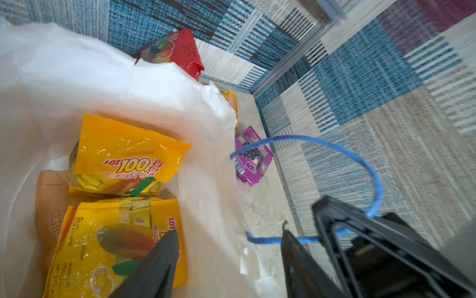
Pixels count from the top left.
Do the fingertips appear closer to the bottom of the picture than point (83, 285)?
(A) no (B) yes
(A)
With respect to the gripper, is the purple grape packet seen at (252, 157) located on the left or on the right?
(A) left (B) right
(B)
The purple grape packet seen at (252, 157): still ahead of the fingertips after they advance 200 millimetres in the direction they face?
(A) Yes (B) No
(A)
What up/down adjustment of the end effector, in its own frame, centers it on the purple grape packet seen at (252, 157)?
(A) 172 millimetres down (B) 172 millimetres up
(A)
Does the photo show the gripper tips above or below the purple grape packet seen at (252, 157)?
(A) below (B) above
(A)
